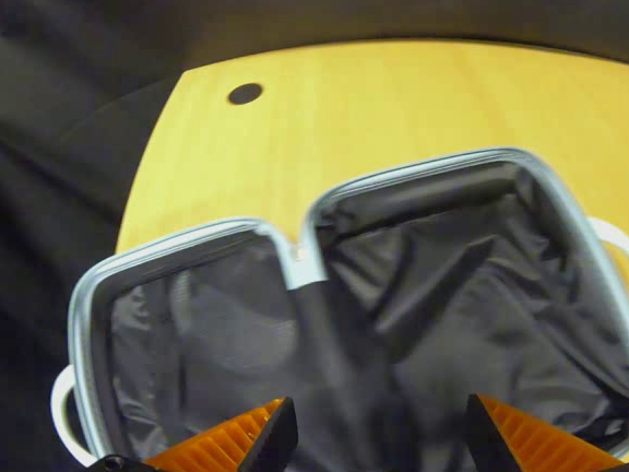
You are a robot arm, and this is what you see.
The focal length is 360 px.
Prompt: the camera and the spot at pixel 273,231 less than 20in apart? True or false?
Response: True.

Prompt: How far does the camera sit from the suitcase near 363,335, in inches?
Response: Roughly 9.4in from the viewpoint.

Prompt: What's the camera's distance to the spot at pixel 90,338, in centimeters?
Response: Its depth is about 26.0cm.

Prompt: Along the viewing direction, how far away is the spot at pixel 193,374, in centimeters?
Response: Looks like 25.1cm.

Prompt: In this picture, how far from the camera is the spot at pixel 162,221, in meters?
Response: Estimated at 0.383m.

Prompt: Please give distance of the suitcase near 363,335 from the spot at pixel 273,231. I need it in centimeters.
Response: Somewhere around 11.2cm.

